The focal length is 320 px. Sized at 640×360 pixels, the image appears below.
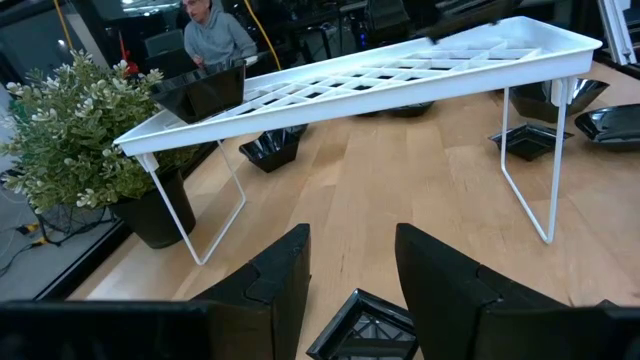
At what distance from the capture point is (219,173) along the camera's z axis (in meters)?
0.552

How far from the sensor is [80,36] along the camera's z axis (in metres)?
3.463

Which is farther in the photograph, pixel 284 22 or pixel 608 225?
pixel 284 22

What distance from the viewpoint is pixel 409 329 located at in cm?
21.9

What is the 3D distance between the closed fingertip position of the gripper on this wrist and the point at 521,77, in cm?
15.3

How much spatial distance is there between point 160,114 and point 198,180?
0.255 metres

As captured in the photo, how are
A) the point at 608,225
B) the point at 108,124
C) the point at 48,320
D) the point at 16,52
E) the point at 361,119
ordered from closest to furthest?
1. the point at 48,320
2. the point at 608,225
3. the point at 108,124
4. the point at 361,119
5. the point at 16,52

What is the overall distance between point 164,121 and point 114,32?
421.0cm

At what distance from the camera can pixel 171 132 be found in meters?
0.253

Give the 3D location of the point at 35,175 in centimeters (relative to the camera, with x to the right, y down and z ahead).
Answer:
(-25.3, -0.7, 28.2)

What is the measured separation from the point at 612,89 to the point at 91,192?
668 mm

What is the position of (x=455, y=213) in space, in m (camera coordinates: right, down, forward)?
(0.131, 0.030, 0.319)

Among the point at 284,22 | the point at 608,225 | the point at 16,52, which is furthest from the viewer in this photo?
the point at 16,52

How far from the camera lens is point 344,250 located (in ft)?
1.031

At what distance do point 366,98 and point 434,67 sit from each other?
84 millimetres

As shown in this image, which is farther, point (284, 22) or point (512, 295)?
point (284, 22)

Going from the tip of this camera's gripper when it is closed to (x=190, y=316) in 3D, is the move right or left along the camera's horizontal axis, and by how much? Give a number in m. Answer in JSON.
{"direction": "left", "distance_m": 0.024}

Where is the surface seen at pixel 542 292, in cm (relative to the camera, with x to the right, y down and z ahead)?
(15.5, 7.7, 22.6)

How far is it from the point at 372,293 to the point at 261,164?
290 mm

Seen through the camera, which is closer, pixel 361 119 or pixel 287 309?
pixel 287 309

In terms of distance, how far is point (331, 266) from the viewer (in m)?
0.299

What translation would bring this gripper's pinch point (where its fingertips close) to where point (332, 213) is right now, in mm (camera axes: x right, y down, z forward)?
(1, 16, 263)

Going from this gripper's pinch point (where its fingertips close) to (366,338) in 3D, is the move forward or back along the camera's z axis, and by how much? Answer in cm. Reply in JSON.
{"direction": "forward", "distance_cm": 11.3}

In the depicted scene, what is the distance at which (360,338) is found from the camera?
22.4cm

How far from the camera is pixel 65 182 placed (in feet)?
0.957

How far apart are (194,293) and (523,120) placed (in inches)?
18.24

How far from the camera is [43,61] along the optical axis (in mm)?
3603
